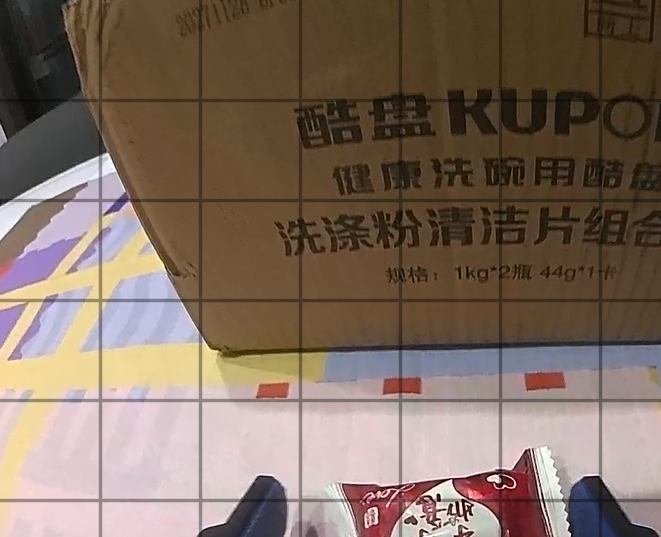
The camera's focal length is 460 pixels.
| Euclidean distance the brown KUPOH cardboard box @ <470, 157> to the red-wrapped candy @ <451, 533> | 9.3 centimeters |
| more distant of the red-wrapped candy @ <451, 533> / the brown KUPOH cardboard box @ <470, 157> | the brown KUPOH cardboard box |
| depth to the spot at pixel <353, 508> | 10.9 centimeters |
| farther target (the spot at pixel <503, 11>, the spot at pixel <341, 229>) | the spot at pixel <341, 229> |
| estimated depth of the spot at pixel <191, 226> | 14.4 centimeters |
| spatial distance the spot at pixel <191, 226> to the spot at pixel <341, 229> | 5.0 centimeters |
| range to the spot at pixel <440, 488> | 10.1 centimeters |
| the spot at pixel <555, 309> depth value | 13.5 centimeters |
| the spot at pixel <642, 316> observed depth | 12.7 centimeters |
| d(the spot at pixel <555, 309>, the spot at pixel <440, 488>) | 7.2 centimeters |
